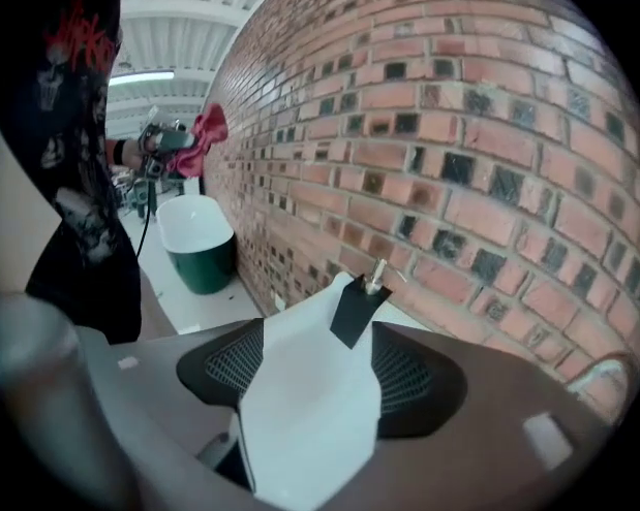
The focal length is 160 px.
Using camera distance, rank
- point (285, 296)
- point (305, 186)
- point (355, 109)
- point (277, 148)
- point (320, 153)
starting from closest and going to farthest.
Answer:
point (355, 109)
point (320, 153)
point (305, 186)
point (277, 148)
point (285, 296)

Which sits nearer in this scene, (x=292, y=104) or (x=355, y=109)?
(x=355, y=109)

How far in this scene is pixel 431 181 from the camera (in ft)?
0.68

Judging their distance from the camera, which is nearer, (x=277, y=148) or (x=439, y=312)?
(x=439, y=312)

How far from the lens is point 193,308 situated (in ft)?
3.54

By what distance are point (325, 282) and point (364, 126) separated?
417 millimetres

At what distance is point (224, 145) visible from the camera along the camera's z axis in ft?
3.21

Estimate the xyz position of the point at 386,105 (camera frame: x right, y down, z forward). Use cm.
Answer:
(12.6, -28.0, 20.8)

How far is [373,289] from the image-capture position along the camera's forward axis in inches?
8.98

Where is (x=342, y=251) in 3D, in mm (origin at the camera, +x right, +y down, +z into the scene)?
(57, -10, 392)

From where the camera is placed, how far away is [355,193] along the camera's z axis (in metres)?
0.32

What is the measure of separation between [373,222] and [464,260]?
181mm

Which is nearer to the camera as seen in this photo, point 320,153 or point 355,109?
point 355,109

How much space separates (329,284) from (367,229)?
212mm

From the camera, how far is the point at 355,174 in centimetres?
30.7

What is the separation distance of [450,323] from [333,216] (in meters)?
0.35

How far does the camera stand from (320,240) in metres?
0.44

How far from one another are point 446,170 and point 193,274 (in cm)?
144.5

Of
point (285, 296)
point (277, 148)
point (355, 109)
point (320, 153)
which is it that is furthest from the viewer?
point (285, 296)

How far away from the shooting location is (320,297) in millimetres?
355

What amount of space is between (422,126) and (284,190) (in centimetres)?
43.8

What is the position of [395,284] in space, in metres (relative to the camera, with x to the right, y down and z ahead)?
(0.156, 0.061, 0.306)

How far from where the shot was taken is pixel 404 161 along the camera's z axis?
0.23m
